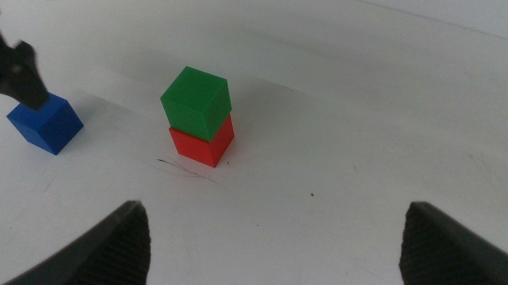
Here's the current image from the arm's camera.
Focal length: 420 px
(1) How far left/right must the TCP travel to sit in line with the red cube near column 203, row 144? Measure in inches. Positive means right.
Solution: -2.5
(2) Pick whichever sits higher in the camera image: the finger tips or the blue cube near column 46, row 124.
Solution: the blue cube near column 46, row 124
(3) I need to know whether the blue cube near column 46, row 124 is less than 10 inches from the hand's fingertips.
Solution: no
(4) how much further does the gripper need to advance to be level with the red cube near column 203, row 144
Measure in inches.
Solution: 12.3
